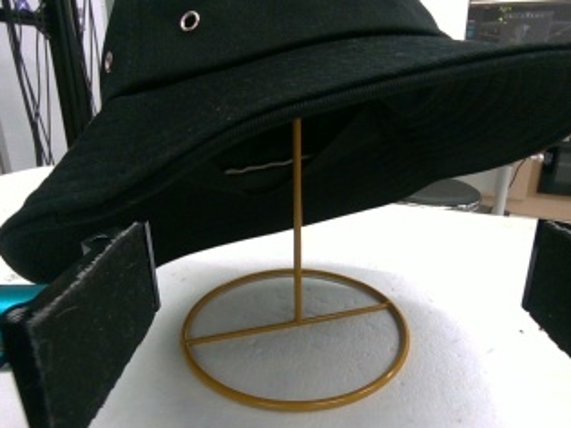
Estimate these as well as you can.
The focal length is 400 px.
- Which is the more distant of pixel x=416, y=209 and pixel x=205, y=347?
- pixel x=416, y=209
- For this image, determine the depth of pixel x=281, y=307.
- roughly 30.4 cm
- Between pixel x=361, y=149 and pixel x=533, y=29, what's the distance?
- roughly 173.0 cm
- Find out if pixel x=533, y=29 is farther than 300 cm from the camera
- no
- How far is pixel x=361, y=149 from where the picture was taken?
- roughly 30.0 cm
